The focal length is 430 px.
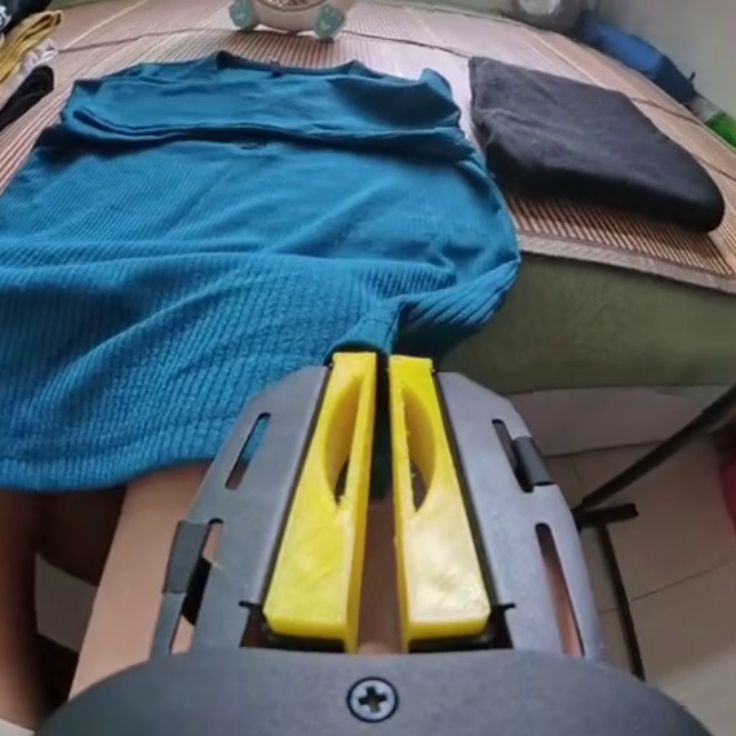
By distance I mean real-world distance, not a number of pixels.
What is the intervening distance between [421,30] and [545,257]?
3.098 feet

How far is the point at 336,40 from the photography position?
73.9 cm

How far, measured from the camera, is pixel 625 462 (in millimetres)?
852

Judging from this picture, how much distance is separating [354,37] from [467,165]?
2.032ft

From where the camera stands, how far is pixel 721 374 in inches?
17.63

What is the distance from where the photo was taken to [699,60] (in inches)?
38.97

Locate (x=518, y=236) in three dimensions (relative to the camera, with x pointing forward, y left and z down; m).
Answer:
(0.382, -0.142, -0.126)

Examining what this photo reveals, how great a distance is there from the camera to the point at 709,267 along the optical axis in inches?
16.79

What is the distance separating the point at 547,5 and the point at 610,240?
1558mm

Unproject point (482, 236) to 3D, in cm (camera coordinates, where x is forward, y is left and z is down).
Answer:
(36.7, -10.2, -11.9)

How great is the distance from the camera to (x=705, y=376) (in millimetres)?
446

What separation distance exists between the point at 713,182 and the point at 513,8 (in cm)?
153.6

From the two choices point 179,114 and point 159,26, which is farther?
point 159,26

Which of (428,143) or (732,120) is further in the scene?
(732,120)

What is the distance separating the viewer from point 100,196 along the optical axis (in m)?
0.36

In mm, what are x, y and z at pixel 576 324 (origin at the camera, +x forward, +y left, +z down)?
(392, -205, -44)

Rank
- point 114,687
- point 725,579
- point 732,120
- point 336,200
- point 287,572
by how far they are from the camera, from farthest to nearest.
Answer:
1. point 732,120
2. point 725,579
3. point 336,200
4. point 287,572
5. point 114,687

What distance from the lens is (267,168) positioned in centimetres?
40.8

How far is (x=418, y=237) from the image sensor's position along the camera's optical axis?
0.36m

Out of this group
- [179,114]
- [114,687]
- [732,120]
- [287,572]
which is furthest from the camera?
[732,120]

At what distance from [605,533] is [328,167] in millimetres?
820

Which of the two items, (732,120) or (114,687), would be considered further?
(732,120)

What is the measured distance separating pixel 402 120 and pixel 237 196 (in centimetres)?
23.9
